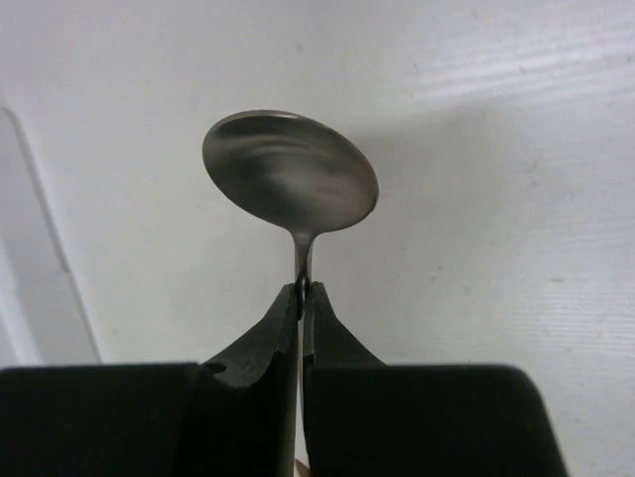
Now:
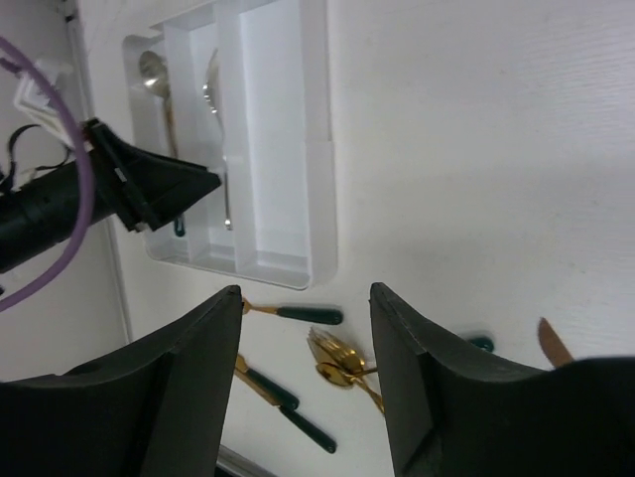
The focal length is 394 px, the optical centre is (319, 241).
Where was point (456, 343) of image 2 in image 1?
on the gripper
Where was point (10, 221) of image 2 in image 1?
out of view
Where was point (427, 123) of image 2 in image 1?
[149, 253]
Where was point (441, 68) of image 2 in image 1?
[146, 198]
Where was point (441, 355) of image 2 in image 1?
on the gripper
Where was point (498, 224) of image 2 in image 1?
hidden
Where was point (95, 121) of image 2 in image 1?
out of view
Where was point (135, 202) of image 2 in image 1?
moved
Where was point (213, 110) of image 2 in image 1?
out of view
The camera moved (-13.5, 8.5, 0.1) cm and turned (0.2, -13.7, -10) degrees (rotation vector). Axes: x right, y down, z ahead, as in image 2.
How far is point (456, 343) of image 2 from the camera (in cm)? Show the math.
In image 1: it moves with the camera, so can't triangulate
Depth by eye ≈ 8.8 cm
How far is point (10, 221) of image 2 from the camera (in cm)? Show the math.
In image 1: out of view, so can't triangulate
Depth by eye ≈ 30.8 cm
